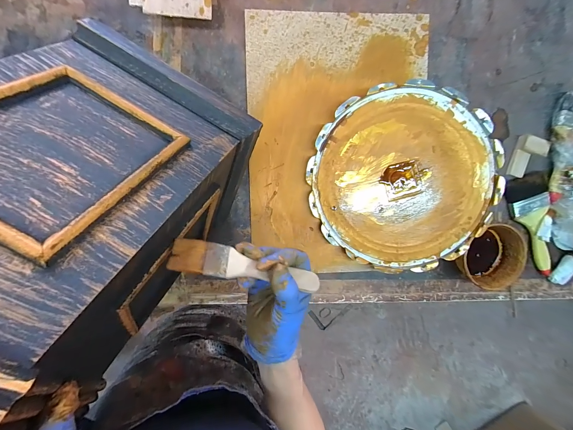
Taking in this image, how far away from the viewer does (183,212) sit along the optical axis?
0.221 metres

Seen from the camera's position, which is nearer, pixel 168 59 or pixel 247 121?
pixel 247 121

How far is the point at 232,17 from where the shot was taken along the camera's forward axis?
41.4cm

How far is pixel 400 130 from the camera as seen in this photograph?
1.330 ft

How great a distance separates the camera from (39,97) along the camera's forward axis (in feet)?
0.653

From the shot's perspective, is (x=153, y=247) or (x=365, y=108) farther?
(x=365, y=108)

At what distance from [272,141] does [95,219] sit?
0.311 m

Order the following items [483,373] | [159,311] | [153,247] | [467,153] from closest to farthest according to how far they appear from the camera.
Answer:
[153,247]
[467,153]
[159,311]
[483,373]

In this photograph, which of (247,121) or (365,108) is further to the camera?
(365,108)

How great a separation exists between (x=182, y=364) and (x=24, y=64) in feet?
1.413

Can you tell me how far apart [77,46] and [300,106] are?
29.5 centimetres

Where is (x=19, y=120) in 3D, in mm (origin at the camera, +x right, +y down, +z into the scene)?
(-197, -70, 184)

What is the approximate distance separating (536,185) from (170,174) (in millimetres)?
600

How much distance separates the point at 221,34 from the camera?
41.5 centimetres

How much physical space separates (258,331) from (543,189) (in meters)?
0.549

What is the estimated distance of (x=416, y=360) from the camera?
1180 millimetres

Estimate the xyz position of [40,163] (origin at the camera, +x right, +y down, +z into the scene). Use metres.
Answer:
(-0.172, -0.036, 0.174)

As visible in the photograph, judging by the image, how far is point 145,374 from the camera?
1.206 ft

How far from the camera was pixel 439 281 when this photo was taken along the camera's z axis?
1.539 feet

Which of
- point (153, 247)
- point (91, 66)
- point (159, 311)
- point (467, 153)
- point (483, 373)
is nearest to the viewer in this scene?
point (153, 247)

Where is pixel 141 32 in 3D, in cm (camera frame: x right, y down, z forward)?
(-23.6, -29.6, 40.5)

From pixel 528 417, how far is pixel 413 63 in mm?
1351

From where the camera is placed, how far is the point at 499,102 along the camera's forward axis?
0.456 metres
